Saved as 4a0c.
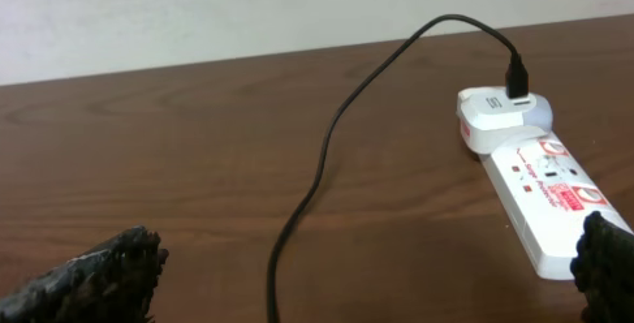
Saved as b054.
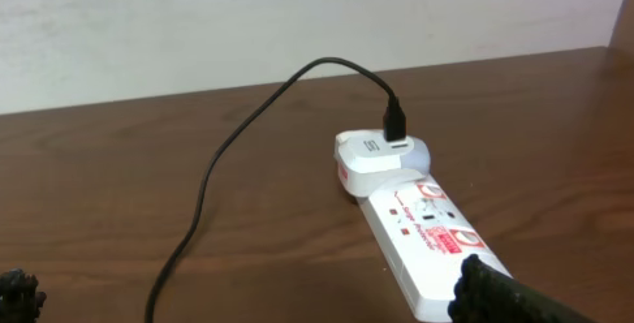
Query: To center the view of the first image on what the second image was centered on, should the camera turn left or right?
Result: Right
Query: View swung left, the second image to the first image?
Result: Yes
